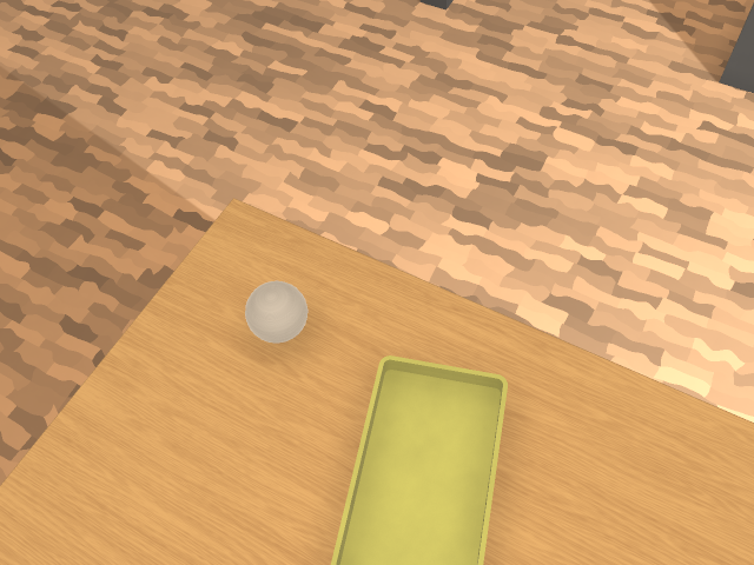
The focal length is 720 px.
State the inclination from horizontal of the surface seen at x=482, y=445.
0 degrees
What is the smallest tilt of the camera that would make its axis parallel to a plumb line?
32 degrees
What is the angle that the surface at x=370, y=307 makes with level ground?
0 degrees
